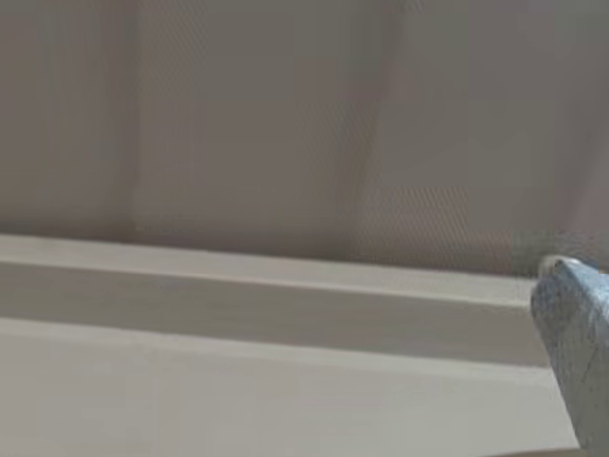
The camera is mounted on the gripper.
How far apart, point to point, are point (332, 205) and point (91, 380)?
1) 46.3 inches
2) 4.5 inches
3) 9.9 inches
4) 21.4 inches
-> 2
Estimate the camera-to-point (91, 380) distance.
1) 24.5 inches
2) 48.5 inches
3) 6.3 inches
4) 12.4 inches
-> 4
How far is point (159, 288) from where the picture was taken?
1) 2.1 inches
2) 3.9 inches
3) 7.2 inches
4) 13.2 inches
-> 4
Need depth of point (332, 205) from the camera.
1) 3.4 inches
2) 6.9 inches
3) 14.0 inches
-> 3
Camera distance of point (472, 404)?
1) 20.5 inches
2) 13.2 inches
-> 2
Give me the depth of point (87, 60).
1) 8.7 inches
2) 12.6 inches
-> 2
